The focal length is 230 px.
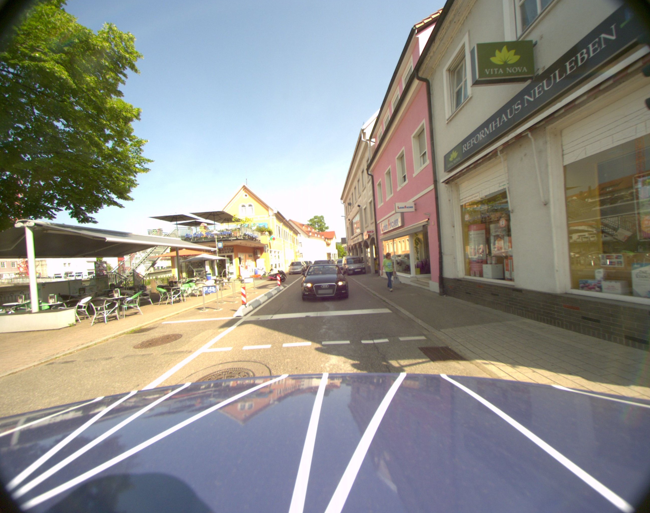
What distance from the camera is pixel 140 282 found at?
1509 centimetres

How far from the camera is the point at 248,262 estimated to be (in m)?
25.5

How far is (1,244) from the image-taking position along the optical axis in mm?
7542

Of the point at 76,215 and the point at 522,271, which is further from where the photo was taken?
the point at 76,215

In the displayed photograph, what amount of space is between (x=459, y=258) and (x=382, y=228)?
796cm

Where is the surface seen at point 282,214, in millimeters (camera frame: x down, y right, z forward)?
(-6566, -6613, 36383)

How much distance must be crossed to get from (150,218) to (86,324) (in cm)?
1470

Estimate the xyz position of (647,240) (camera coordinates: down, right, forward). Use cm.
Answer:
(-23, 449, 316)

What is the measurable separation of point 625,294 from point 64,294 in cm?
1848

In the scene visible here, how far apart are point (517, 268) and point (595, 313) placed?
1.39 m

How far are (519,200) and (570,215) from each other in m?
0.86

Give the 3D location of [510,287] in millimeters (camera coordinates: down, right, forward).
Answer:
(741, 4406, 5404)

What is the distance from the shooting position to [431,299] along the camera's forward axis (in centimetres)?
803

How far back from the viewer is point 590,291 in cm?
388

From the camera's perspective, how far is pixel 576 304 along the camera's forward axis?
374 cm

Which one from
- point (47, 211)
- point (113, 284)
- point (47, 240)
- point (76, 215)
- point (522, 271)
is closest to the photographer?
point (522, 271)

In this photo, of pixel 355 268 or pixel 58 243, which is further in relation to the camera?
pixel 355 268

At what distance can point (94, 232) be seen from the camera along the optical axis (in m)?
8.91

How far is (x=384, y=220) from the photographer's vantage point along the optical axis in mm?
14398

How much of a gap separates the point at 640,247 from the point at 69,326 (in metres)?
13.1

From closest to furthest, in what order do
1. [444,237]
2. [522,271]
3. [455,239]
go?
[522,271], [455,239], [444,237]

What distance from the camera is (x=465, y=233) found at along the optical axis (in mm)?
6755

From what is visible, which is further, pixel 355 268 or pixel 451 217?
pixel 355 268
